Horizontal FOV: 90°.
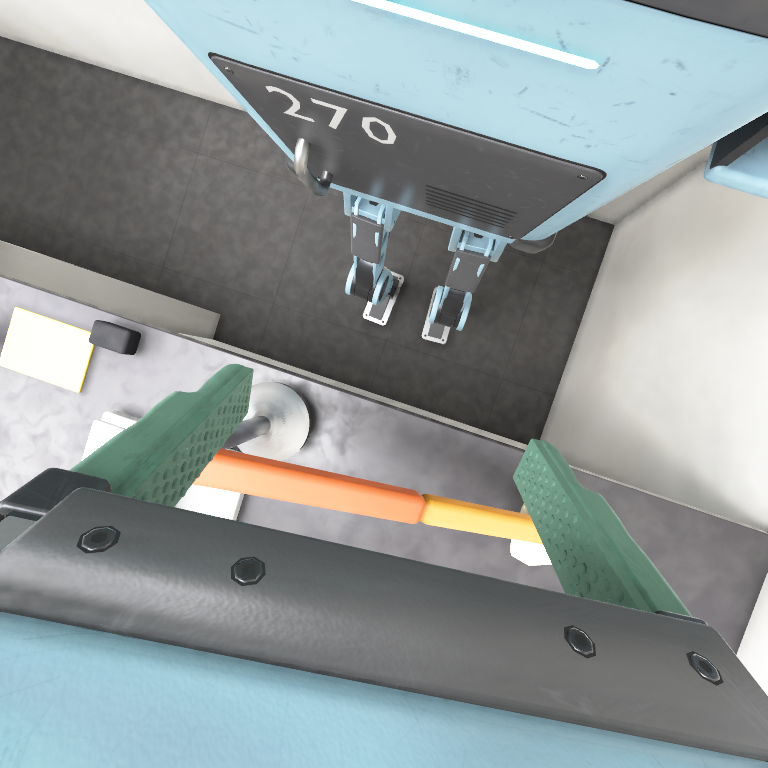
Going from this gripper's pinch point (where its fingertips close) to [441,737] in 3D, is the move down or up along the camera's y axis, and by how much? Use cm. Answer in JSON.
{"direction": "down", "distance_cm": 2.2}

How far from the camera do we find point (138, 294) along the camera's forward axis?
101.0 centimetres

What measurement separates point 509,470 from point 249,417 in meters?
0.36

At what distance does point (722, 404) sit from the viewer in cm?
67.2

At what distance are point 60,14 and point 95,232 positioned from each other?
65.4cm

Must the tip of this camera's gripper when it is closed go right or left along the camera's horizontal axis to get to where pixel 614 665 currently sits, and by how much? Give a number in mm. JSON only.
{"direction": "right", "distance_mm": 31}

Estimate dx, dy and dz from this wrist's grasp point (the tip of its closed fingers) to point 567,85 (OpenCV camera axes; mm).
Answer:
(77, -146, 14)

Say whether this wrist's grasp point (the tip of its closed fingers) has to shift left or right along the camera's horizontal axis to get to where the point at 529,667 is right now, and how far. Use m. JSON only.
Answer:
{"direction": "right", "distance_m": 0.017}

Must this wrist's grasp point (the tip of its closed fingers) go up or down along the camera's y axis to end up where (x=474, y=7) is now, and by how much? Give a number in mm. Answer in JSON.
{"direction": "up", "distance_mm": 154}

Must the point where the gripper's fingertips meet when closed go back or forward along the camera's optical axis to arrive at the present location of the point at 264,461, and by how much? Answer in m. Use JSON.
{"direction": "forward", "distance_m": 0.163}

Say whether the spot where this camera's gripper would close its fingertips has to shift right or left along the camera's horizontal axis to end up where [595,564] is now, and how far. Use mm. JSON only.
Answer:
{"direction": "right", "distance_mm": 53}

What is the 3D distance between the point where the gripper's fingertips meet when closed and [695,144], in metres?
0.20

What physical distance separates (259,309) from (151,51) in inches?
34.90

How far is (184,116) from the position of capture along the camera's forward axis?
56.85 inches

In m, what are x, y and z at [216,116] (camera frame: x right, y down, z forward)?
(-0.630, -1.006, 1.438)

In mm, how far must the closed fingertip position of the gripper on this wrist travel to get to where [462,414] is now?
1298

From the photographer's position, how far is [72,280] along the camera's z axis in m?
0.81

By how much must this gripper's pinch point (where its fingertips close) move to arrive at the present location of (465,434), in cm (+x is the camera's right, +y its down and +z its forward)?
(11.1, 5.4, 37.9)

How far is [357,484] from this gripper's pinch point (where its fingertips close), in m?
0.20

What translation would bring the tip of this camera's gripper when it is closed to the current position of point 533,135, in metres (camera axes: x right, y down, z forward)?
(0.082, -0.156, 0.063)
